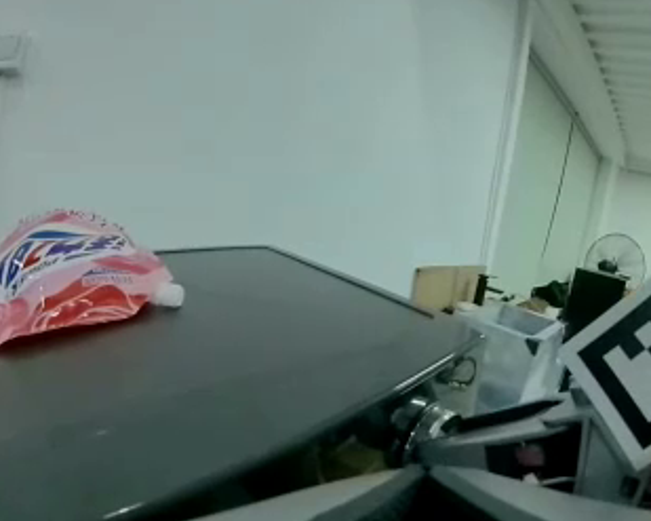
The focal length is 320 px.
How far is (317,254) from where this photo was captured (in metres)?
1.05

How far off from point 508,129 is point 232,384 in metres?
1.88

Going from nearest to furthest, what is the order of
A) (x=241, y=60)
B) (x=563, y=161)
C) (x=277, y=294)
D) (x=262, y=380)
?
(x=262, y=380) < (x=277, y=294) < (x=241, y=60) < (x=563, y=161)

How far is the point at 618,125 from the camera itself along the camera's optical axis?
278.7 centimetres

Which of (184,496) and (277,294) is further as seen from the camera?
(277,294)

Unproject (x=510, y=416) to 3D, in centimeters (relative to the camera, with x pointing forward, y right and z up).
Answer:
(19.2, 13.6, -11.8)

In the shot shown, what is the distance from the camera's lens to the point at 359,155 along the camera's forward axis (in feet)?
3.44

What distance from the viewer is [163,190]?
2.504 feet

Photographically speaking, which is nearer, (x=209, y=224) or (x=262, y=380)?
(x=262, y=380)

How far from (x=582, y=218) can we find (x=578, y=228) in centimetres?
18.1

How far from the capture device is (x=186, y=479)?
4.22 inches

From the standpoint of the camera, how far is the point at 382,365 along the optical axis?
201 mm

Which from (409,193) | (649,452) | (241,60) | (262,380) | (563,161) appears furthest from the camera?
(563,161)

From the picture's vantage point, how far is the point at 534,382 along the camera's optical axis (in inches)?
46.34

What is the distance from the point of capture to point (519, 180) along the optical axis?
2119mm

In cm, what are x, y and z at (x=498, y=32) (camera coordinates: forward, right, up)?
(133.5, 79.7, 122.3)

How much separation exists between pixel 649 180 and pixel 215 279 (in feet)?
18.56

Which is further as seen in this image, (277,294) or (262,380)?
(277,294)

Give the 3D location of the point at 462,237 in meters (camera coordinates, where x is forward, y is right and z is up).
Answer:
(1.520, 0.686, 0.134)

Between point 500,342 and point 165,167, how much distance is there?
1.36m

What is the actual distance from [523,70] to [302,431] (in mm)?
2113

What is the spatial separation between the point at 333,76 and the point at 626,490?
1081mm

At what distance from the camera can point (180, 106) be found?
737 mm
